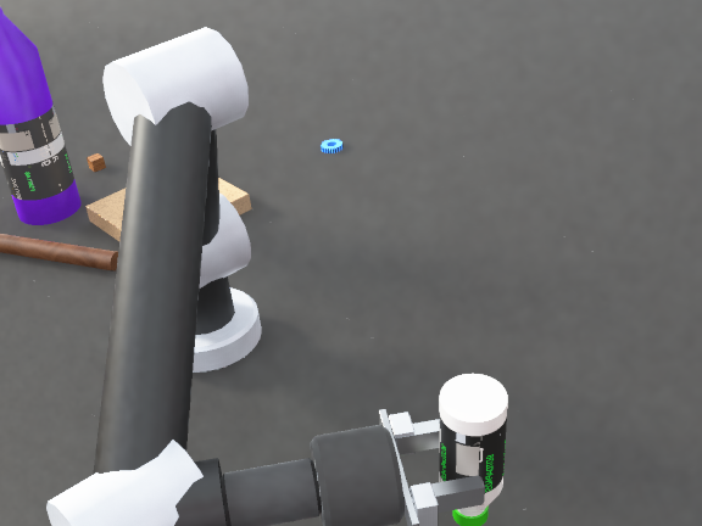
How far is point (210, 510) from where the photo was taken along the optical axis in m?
0.796

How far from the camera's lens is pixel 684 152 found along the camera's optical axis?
1.445 meters

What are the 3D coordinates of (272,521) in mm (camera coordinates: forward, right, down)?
(821, -61, 201)

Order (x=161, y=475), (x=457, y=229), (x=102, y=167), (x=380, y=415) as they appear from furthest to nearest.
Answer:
(x=102, y=167), (x=457, y=229), (x=380, y=415), (x=161, y=475)

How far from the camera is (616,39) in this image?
1.790 m

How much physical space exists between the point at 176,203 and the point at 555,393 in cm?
43.2

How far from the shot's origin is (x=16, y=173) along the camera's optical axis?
1.422m

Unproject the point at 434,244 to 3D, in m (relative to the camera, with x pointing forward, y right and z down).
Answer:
(1.320, 0.105, -0.024)

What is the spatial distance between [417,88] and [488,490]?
985mm

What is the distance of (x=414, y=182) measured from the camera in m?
1.456

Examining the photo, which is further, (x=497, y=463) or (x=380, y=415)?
(x=380, y=415)

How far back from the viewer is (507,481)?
97.4 centimetres

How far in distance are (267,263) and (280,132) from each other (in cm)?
36.6

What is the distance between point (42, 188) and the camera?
4.707 ft

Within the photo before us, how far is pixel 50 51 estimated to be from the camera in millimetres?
2019

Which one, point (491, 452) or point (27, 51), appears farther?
point (27, 51)

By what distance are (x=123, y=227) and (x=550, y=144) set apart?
2.545 ft
